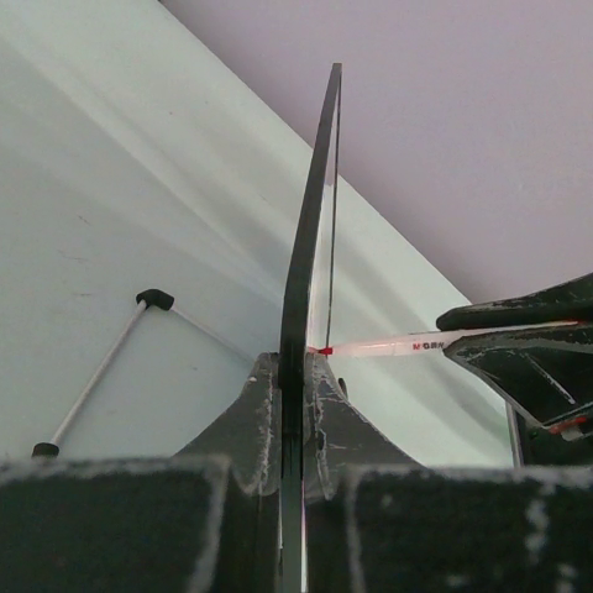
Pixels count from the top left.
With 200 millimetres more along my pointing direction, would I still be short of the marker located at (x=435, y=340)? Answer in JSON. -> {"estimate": false}
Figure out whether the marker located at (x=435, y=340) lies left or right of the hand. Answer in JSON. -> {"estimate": "right"}
